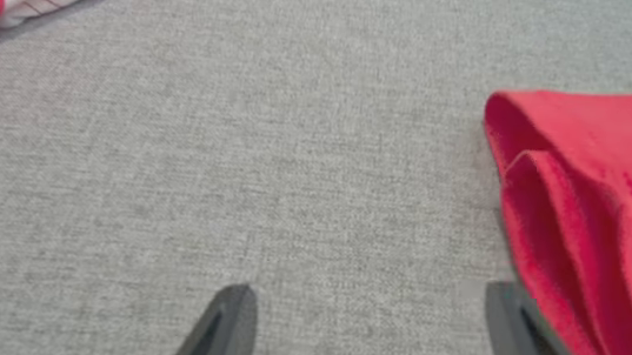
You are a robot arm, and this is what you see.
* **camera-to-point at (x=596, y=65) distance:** 8.3 in
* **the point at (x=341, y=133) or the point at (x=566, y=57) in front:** the point at (x=341, y=133)
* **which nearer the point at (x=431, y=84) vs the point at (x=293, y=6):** the point at (x=431, y=84)
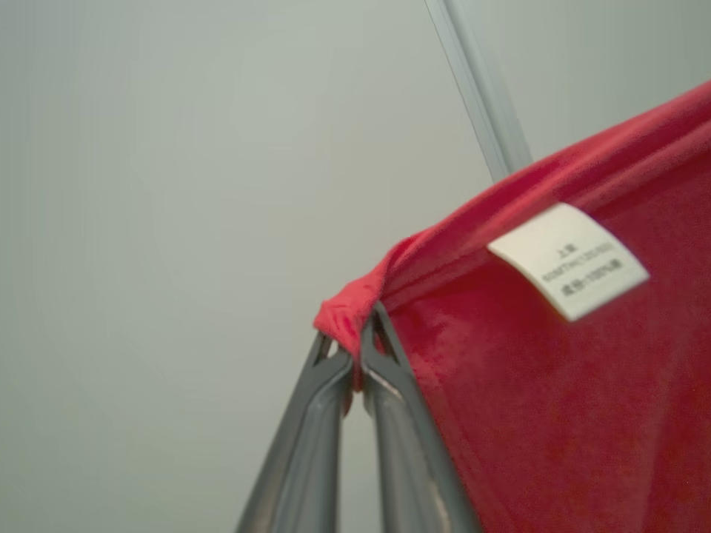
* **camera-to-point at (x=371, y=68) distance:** 17.7 in
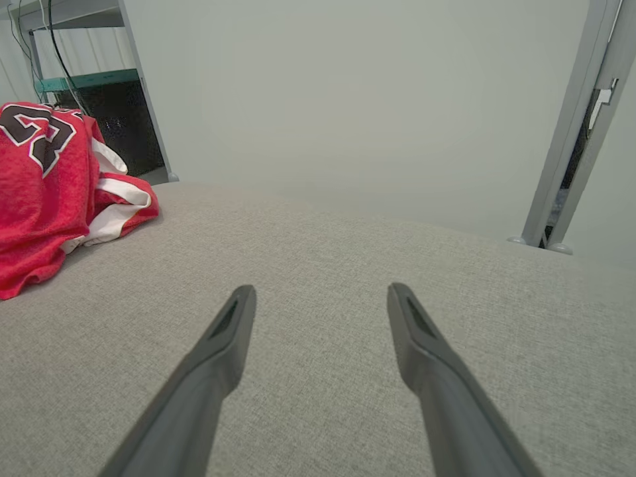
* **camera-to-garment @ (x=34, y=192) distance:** 12.1 in
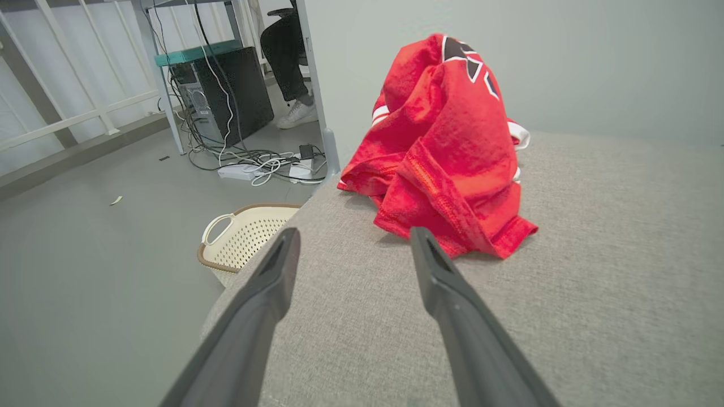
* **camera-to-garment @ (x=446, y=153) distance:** 8.9 in
